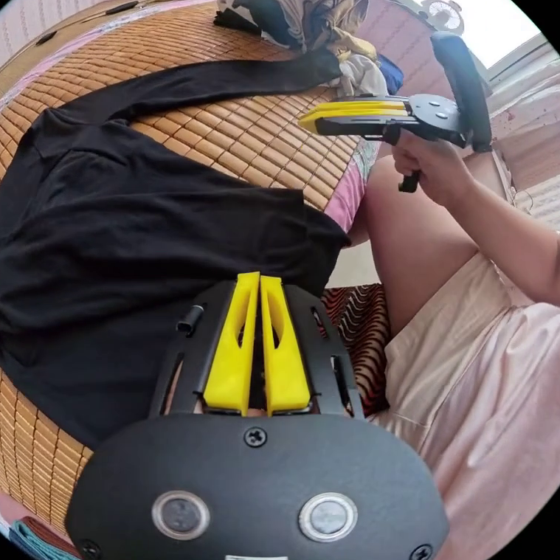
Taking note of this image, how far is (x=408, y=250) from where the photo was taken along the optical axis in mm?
280

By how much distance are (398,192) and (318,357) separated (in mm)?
344

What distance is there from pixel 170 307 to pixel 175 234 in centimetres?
7.4

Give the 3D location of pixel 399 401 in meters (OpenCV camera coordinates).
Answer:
(0.164, 0.163, 0.228)

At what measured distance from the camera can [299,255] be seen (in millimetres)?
245

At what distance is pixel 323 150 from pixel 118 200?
0.302 metres

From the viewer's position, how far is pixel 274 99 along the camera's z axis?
0.281 m

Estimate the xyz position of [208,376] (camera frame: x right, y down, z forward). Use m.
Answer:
(-0.025, 0.034, 0.066)

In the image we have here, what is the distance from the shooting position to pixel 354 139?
1.081 feet

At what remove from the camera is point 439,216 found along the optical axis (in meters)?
0.258

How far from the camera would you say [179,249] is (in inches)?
7.48

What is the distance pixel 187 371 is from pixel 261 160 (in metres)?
0.273

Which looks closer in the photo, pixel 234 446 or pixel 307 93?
pixel 234 446

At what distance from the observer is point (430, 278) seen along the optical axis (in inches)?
9.80

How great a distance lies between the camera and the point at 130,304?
17.1 cm

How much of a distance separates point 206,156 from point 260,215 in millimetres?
113

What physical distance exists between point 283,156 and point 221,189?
112mm

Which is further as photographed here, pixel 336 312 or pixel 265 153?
pixel 336 312

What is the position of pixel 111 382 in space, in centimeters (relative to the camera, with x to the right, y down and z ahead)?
(-17.3, 10.9, 15.5)

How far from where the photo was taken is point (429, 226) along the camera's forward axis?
10.36 inches

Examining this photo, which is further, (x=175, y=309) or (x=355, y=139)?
(x=355, y=139)

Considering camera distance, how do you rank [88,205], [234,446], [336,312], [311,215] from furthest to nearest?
[336,312] > [311,215] > [88,205] > [234,446]

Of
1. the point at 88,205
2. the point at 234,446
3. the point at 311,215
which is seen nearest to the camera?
the point at 234,446
